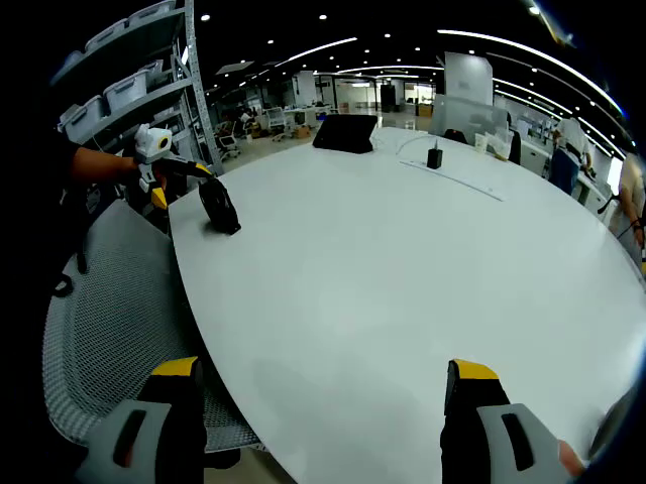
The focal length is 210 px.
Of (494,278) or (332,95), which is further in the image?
(332,95)

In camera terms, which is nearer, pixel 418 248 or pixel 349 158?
pixel 418 248

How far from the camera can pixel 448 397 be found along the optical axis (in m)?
0.077

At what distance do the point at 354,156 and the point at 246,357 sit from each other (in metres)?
0.547

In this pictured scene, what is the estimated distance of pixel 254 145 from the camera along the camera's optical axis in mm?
3859

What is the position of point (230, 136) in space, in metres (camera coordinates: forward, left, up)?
(3.934, 2.126, 2.673)

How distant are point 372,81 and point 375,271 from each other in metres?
6.451

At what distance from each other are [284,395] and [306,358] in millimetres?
41

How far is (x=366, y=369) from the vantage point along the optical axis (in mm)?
163

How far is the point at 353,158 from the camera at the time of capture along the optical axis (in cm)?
53.8

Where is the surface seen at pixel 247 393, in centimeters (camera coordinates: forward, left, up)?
(15.2, 6.8, -12.3)

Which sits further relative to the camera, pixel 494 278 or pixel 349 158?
pixel 349 158

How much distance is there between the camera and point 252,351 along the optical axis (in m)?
0.184

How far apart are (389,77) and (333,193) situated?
6.323 metres

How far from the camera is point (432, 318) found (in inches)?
7.45

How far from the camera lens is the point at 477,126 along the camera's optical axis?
0.769 meters

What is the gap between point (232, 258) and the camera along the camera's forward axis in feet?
0.946

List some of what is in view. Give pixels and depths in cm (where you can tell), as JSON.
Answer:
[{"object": "grey mesh chair", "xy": [112, 314]}, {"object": "tape measure", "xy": [219, 207], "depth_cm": 33.0}]
